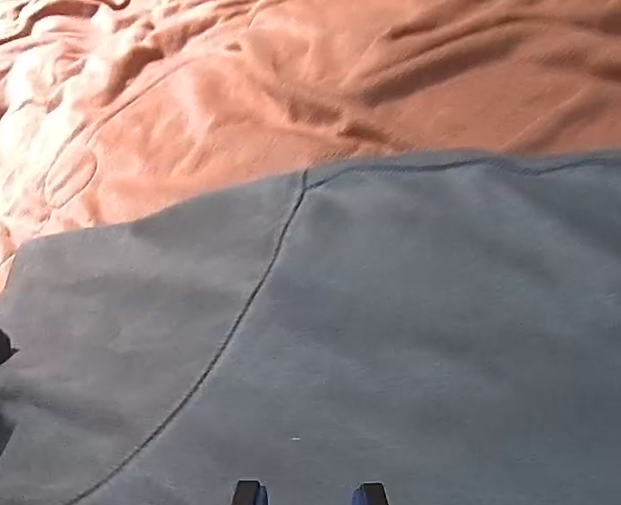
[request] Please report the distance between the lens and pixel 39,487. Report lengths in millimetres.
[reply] About 204mm.
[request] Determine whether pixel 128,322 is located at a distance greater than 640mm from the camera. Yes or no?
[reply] No.
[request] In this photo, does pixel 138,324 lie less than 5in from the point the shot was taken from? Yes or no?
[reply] No.
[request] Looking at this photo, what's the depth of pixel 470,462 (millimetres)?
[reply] Approximately 176mm.
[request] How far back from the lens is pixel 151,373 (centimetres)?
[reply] Close to 23.5cm.
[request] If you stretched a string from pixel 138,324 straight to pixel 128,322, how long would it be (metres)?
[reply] Approximately 0.007m.
